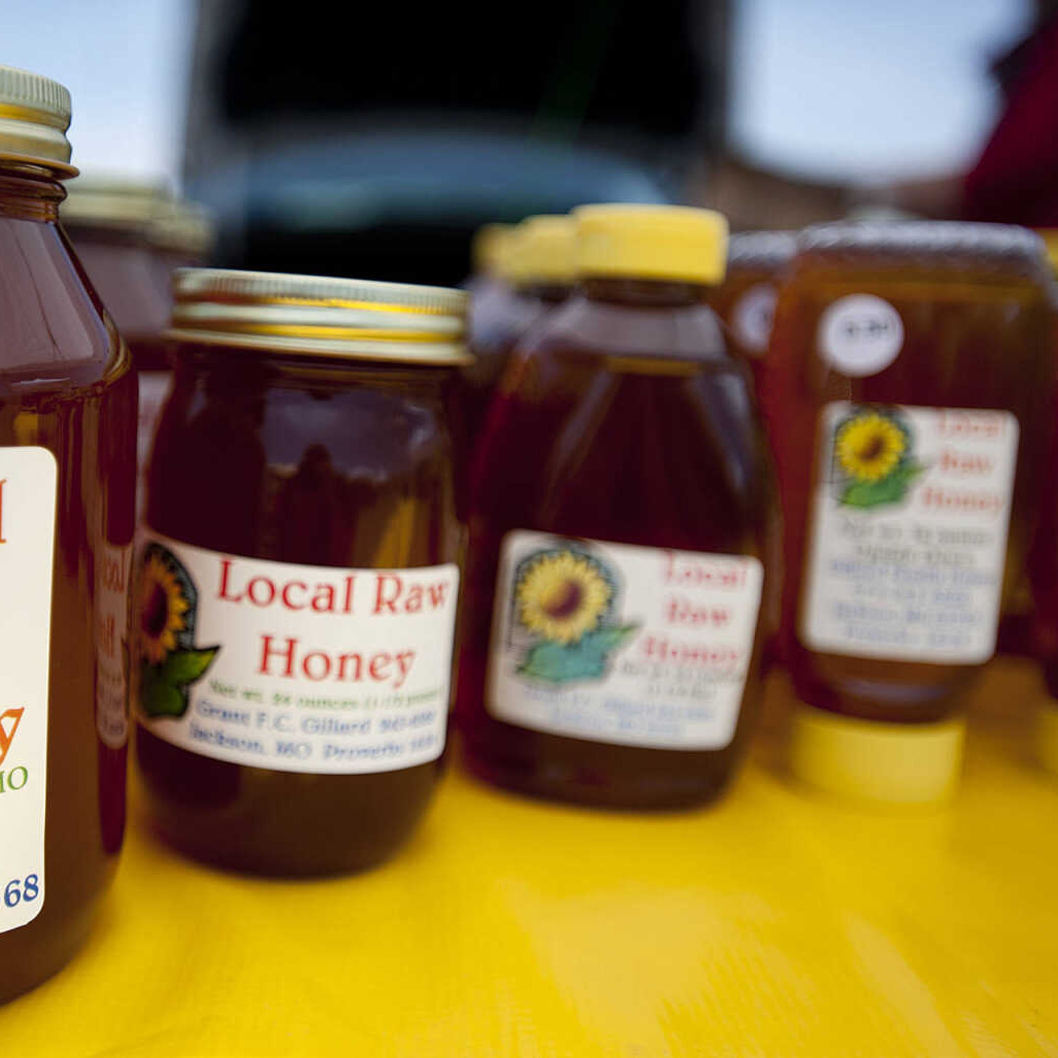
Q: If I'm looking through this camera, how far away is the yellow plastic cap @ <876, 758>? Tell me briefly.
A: 40.9 cm or so.
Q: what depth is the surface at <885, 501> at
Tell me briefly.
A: 39.6 cm, roughly.
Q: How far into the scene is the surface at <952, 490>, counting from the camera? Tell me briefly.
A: About 39.4 cm from the camera.
